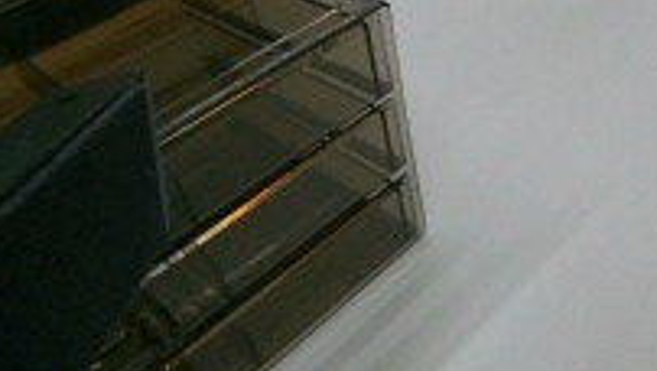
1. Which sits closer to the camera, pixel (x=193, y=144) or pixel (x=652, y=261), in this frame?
Pixel (x=193, y=144)
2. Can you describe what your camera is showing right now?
I see a smoky, see-through plastic unit with stacked levels, resting against a plain pale surface. A dark, angular piece covers part of it on the left, and there is a brownish, wood-like area at the top left. The picture is rather dim and a little blurry.
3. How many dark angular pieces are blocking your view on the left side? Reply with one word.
One
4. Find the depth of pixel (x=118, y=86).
9.0 centimeters
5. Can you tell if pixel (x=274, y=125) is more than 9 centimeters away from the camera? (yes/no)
Yes
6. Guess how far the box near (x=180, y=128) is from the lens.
19.1 centimeters
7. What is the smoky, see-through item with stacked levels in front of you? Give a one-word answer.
Organizer
